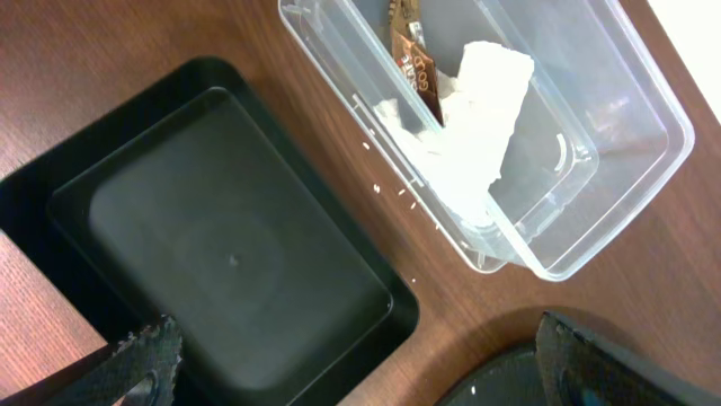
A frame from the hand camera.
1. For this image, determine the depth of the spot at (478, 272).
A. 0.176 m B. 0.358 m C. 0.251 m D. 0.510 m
B
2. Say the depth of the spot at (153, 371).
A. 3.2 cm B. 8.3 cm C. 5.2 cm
B
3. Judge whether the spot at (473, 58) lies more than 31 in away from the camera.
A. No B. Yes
A
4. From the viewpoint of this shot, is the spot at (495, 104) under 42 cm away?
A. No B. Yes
B
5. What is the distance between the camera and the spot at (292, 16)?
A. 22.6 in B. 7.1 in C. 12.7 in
C
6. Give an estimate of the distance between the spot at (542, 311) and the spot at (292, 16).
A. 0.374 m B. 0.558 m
A
